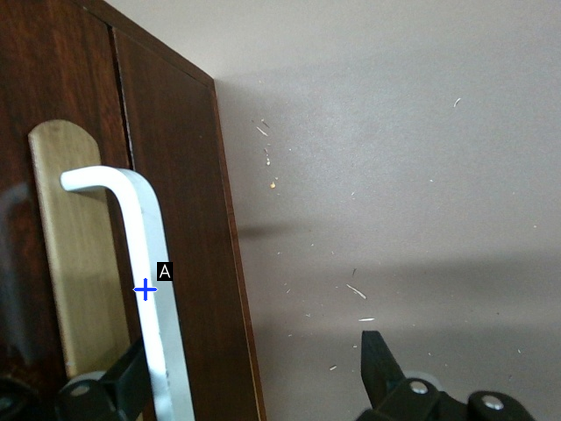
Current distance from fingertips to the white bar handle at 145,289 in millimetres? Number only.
69
